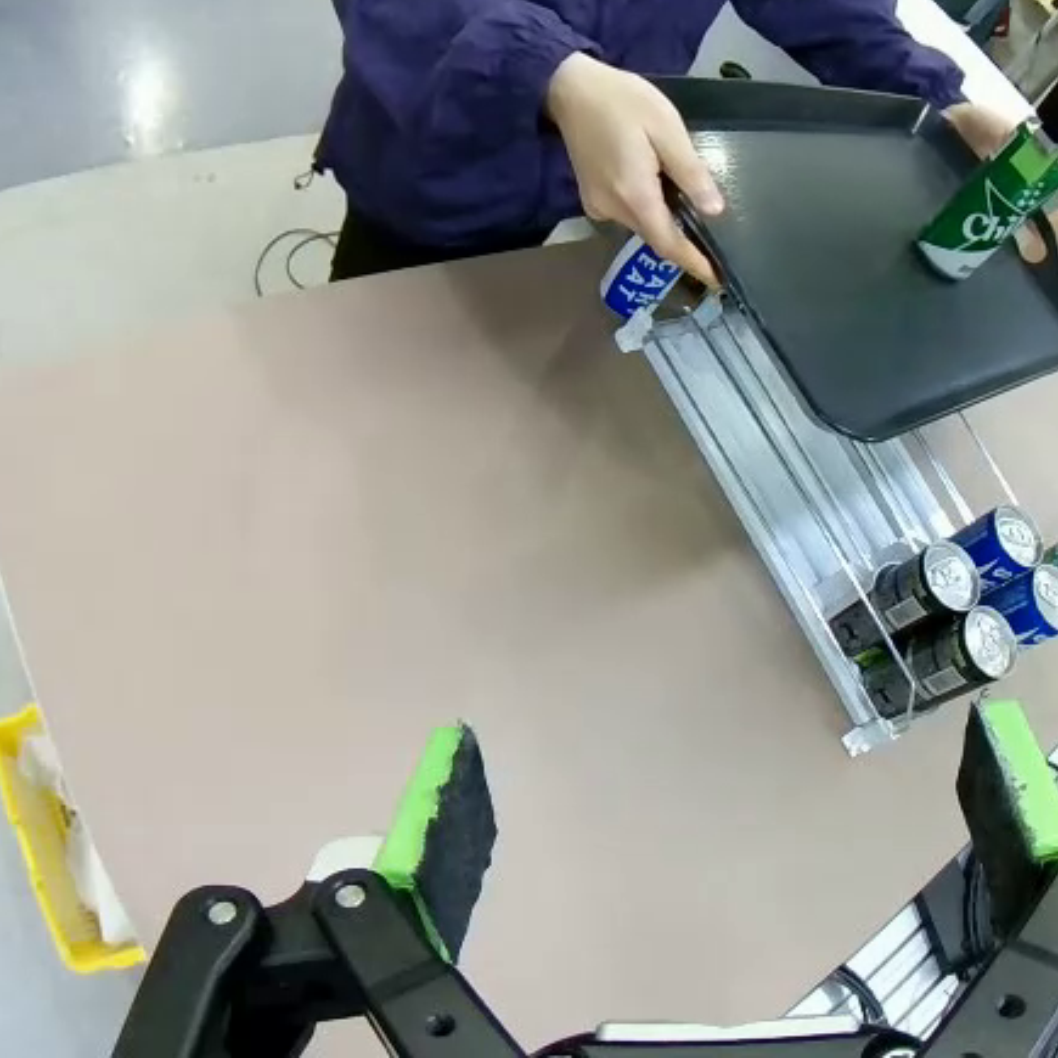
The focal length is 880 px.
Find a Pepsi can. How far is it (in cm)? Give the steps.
Location: (1003, 541)
Edge pixels: (983, 517), (1020, 572)
Size in the image = √((1020 − 983)² + (572 − 517)²) = 66 px
Actual size ≈ 4.8 cm
Depth = focal length × actual size / size in the image = 880 × 4.8 / 66 = 64.0 cm
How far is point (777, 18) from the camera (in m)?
0.76
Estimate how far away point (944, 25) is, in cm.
157.4
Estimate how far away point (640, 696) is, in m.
0.57
